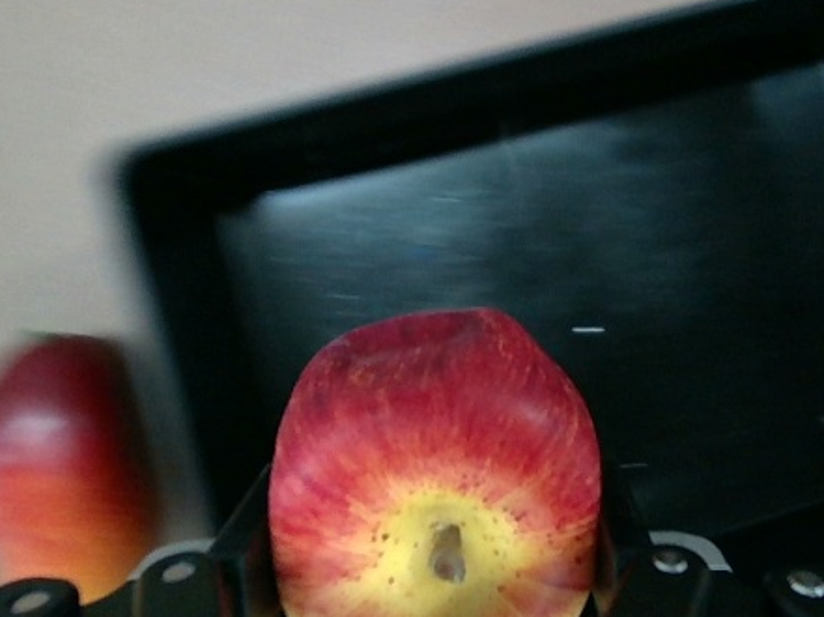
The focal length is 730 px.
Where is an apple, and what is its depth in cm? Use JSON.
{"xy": [436, 473], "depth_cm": 12.5}
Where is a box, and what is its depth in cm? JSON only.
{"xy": [755, 210], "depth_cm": 35.0}
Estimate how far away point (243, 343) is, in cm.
32.0
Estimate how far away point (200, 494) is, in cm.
24.5
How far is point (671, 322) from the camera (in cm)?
34.6
